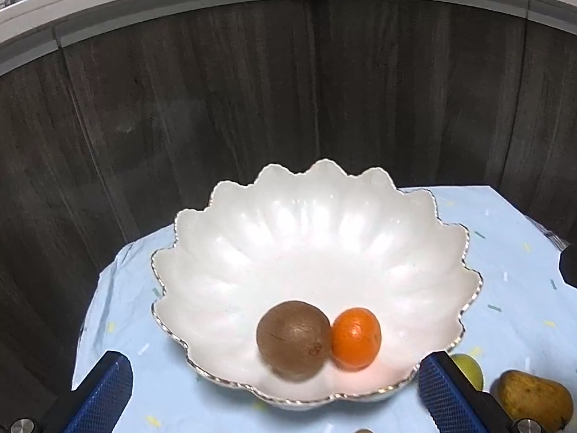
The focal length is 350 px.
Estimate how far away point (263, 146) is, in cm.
61.7
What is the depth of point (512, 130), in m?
0.40
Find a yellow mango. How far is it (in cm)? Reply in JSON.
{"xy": [532, 400], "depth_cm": 19.6}
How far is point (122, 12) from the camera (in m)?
0.33
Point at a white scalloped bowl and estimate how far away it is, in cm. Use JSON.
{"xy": [314, 237], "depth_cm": 39.0}
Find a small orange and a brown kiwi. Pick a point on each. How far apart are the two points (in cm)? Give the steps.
Small orange: at (355, 338), depth ≈ 24.8 cm
Brown kiwi: at (293, 338), depth ≈ 23.8 cm
Gap in the image plane ≈ 4.6 cm
Depth gap = 24.8 - 23.8 = 1.0 cm
Straight-line distance = sqrt(gap in the image plane^2 + depth gap^2) = sqrt(4.6^2 + 1.0^2) = 4.7 cm
